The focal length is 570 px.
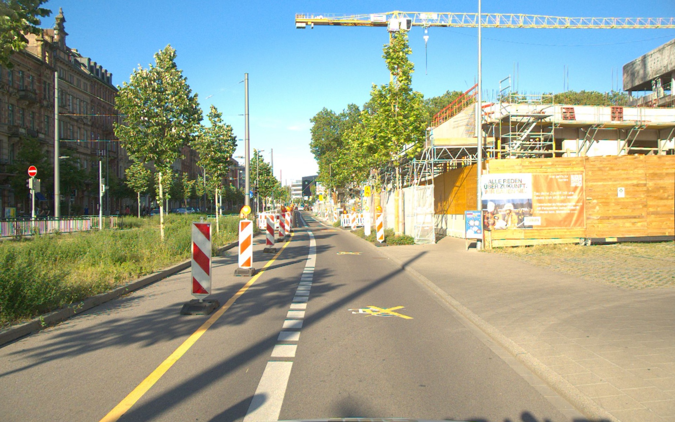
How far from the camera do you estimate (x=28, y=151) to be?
50.7 meters

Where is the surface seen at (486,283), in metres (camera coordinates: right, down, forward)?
(2.74, 1.38, 10.82)

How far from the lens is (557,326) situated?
6.86 meters

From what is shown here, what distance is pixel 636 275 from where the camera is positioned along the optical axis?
36.0ft

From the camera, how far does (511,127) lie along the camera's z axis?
1402 inches

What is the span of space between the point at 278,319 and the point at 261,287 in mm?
3082

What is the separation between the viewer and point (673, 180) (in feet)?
60.2

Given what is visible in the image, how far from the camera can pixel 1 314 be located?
6927mm

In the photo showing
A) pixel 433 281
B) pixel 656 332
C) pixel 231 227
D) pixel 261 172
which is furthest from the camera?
pixel 261 172

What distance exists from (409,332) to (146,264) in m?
8.24

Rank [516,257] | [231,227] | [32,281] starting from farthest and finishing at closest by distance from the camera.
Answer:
[231,227]
[516,257]
[32,281]

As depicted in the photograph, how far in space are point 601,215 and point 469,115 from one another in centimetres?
1909

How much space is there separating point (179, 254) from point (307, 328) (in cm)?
1033

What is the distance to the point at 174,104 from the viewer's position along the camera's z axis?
17.4 meters

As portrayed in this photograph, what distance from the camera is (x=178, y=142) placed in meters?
17.4

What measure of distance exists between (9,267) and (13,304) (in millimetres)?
439

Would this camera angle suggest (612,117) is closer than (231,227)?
No

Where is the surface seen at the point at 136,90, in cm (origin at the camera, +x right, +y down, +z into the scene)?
(-627, -338, 1721)

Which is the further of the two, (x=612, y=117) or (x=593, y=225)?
(x=612, y=117)

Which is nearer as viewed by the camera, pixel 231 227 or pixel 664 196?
pixel 664 196

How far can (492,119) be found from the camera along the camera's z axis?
33429 millimetres

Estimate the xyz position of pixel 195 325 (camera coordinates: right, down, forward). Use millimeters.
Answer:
(-1880, 1433, 7242)

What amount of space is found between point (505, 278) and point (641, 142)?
115 ft
